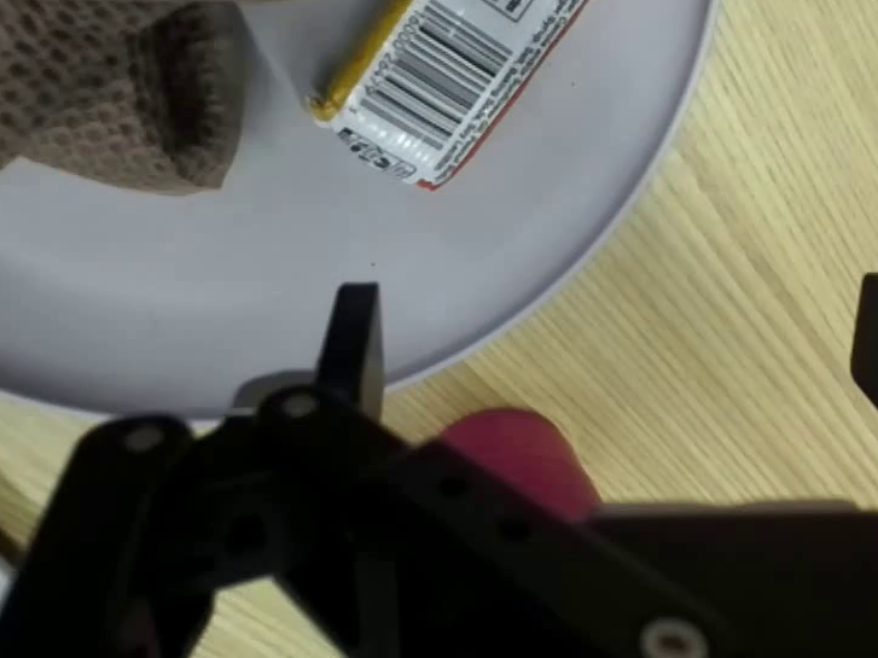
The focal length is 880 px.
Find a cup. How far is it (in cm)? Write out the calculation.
Location: (518, 452)
Endpoints: (465, 416), (598, 495)
Span in the image = √((598 - 465)² + (495 - 416)²) = 155 px
Physical span ≈ 5.2 cm
Depth = focal length · physical span / span in the image = 880 · 5.2 / 155 = 29.5 cm
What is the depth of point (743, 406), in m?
0.329
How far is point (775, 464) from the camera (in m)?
0.347
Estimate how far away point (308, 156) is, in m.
0.249
